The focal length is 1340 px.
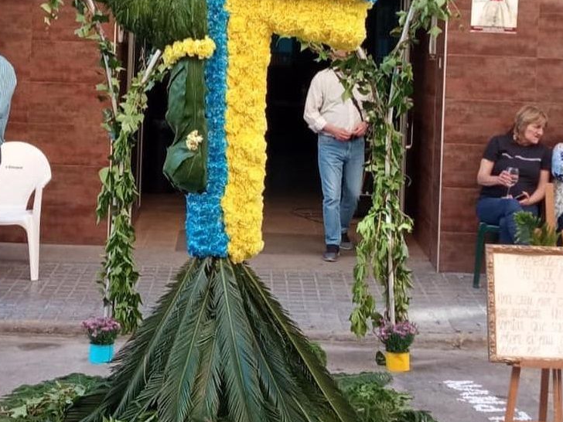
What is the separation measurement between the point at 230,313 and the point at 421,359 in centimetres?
333

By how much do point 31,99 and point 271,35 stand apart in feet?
20.9

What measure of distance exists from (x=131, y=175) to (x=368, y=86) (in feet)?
5.08

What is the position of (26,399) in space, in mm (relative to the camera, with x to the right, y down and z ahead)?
(-1322, 978, 6901)

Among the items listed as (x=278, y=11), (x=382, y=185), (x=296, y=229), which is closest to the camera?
(x=278, y=11)

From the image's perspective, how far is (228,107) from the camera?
5949mm

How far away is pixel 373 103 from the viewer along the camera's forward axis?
833cm

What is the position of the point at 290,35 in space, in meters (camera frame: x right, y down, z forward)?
(0.04, -0.81, 6.23)

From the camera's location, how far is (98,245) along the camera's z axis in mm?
12251

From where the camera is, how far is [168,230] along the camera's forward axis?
13.6 meters

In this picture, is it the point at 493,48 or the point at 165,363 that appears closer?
the point at 165,363

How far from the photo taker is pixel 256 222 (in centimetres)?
615

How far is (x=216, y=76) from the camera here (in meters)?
5.91

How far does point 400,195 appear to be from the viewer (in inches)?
397

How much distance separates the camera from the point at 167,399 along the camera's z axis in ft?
19.2

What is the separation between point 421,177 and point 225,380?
285 inches

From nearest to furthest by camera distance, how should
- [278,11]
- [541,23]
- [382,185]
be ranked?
[278,11] < [382,185] < [541,23]

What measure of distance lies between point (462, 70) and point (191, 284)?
5.94 m

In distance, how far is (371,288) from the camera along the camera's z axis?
35.5 ft

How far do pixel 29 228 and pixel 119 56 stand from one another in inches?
89.6

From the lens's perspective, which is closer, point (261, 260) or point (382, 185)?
point (382, 185)

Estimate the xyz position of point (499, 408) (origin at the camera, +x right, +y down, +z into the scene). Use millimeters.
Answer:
(1248, 1134, 7748)

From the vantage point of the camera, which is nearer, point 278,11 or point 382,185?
point 278,11
